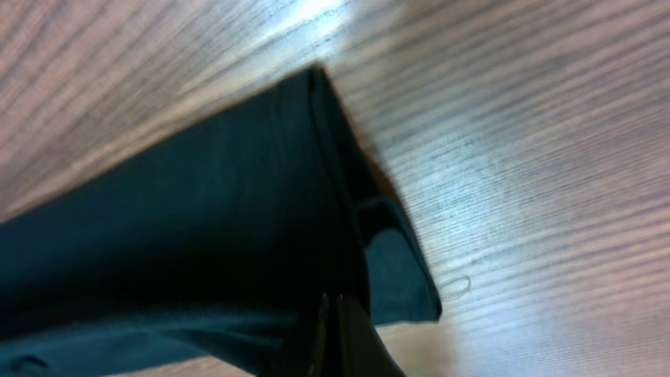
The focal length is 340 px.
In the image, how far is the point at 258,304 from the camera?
23.4 cm

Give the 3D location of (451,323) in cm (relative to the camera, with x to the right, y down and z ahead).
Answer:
(8.7, 9.9, 24.6)

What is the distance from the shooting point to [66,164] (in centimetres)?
20.6

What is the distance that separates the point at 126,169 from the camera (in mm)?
201

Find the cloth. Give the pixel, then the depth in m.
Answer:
(209, 230), 0.216 m

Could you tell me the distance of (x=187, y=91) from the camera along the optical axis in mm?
170

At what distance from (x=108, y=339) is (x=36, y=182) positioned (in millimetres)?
146

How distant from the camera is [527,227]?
19.2cm

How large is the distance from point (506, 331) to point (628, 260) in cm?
9.1

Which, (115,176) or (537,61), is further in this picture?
(115,176)

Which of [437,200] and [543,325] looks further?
[543,325]

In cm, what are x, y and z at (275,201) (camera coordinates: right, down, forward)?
(-3.3, 0.8, 19.8)

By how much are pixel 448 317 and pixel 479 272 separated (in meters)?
0.050

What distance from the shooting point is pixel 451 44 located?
0.473 ft

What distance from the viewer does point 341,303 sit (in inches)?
3.27

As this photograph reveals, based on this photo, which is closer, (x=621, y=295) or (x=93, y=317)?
(x=621, y=295)

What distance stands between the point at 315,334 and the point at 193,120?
0.481 ft

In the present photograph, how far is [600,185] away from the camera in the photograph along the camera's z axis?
0.172m
